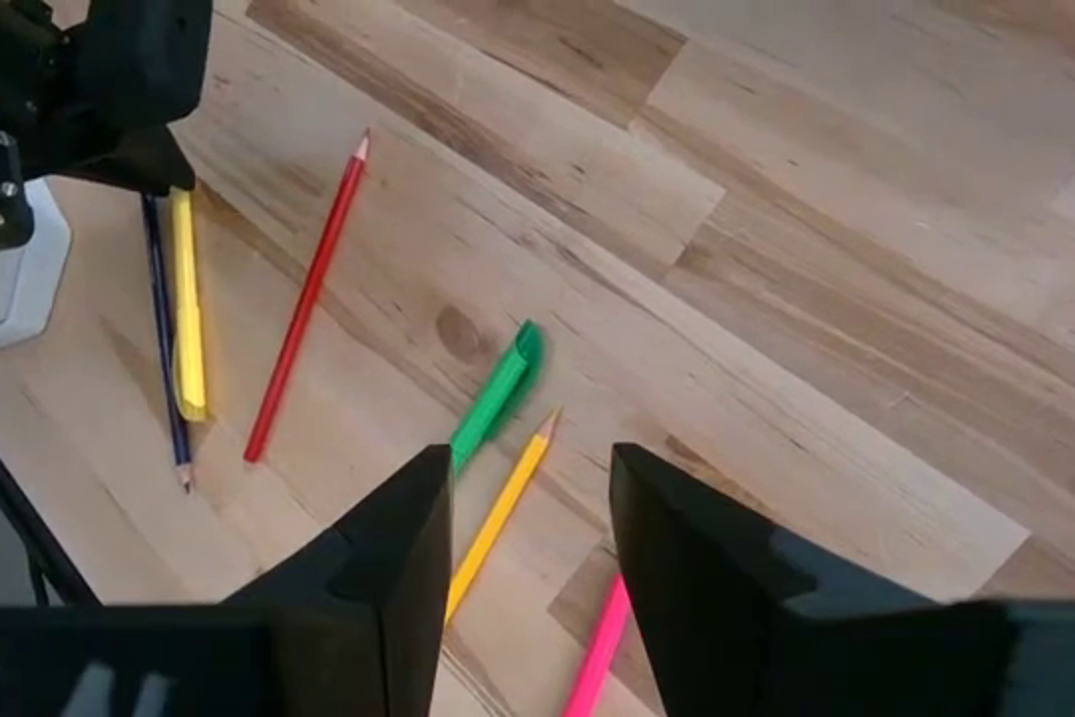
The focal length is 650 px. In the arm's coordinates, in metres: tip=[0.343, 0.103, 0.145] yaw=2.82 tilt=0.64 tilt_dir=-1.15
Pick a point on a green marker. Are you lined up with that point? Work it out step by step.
Green marker: pixel (498, 395)
Spot straight below the gripper: (687, 447)
Error right in the picture: about -0.072 m
Error up in the picture: about 0.020 m
Picture right, in the arm's axes = (cos(yaw), sin(yaw)) = (cos(2.82), sin(2.82)) = (-0.949, 0.316)
Picture up, in the arm's axes = (-sin(yaw), cos(yaw)) = (-0.316, -0.949)
Move = error right * picture right + error up * picture up = -0.072 * (-0.949, 0.316) + 0.020 * (-0.316, -0.949) = (0.062, -0.042) m
New position = tip + move = (0.343, 0.103) + (0.062, -0.042) = (0.405, 0.061) m
Length of the move = sqrt(0.062^2 + (-0.042)^2) = 0.075 m
Lined up (within 0.02 m)? 0.075 >= 0.02, so no
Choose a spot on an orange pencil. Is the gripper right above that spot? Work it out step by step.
Orange pencil: pixel (504, 506)
Spot straight below the gripper: (687, 447)
Error right in the picture: about -0.072 m
Error up in the picture: about -0.025 m
Picture right, in the arm's axes = (cos(yaw), sin(yaw)) = (cos(2.82), sin(2.82)) = (-0.949, 0.316)
Picture up, in the arm's axes = (-sin(yaw), cos(yaw)) = (-0.316, -0.949)
Move = error right * picture right + error up * picture up = -0.072 * (-0.949, 0.316) + (-0.025) * (-0.316, -0.949) = (0.076, 0.001) m
New position = tip + move = (0.343, 0.103) + (0.076, 0.001) = (0.419, 0.104) m
Length of the move = sqrt(0.076^2 + 0.001^2) = 0.076 m
Lined up (within 0.02 m)? 0.076 >= 0.02, so no
